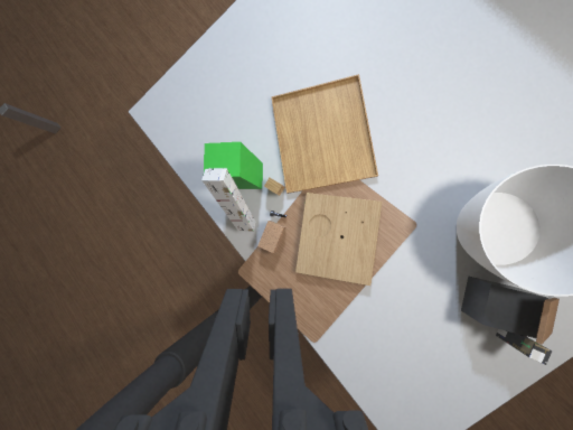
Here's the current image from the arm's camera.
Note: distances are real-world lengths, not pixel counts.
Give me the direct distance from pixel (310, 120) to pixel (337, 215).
9 inches.
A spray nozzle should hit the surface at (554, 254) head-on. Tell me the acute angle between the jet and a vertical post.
75°.
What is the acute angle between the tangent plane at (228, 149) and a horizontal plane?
0°.
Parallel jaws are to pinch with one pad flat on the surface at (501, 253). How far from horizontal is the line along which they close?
90°.
